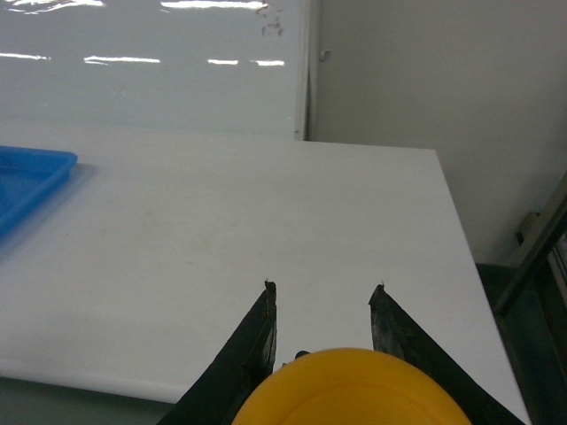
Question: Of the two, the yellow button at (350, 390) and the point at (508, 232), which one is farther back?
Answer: The point at (508, 232)

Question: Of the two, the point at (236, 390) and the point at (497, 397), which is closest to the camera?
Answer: The point at (236, 390)

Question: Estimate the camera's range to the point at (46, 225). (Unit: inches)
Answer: Approx. 19.4 inches

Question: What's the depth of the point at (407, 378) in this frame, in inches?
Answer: Approx. 2.6 inches

